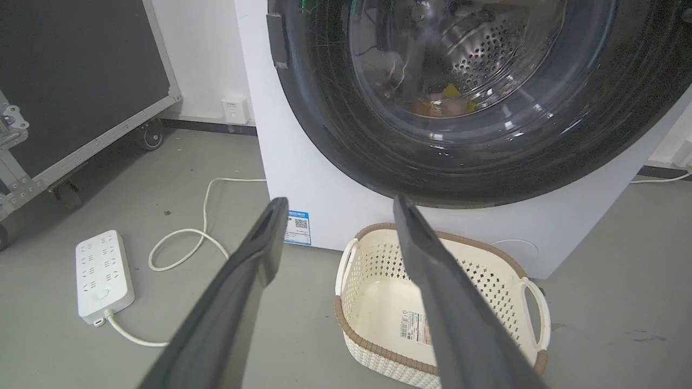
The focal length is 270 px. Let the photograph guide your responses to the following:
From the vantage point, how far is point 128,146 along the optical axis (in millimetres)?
1071

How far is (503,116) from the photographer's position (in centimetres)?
39.7

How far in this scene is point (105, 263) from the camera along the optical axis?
59.3 cm

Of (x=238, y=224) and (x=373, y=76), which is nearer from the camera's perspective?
(x=373, y=76)

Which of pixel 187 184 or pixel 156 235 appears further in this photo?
pixel 187 184

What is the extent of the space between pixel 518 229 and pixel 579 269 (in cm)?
31.0

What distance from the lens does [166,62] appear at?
3.223 feet

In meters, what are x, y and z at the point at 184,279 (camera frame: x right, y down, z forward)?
(-0.371, 0.208, 0.599)

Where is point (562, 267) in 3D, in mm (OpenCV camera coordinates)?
(532, 194, 632)

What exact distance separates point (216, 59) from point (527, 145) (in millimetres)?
1042

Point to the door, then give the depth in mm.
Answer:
(360,148), 406 mm

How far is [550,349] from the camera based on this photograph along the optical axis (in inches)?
19.18

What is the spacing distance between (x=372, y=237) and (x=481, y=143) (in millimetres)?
258

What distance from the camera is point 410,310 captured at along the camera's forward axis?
539 millimetres

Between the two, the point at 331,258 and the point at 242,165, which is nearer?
the point at 331,258

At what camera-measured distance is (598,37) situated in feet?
0.995

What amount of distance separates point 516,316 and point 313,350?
35.5 centimetres

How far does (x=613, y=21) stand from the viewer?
0.283m
